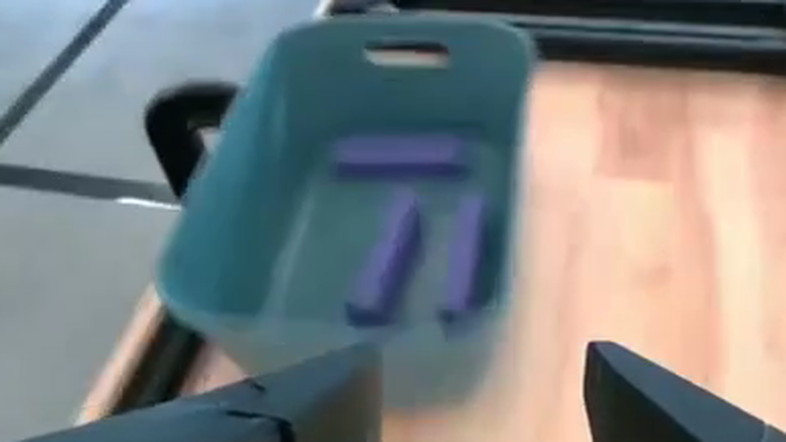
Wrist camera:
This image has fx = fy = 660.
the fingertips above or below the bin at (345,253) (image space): below
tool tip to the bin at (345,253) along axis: 23.8 cm
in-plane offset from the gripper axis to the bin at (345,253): 5.2 cm left, then 6.2 cm down
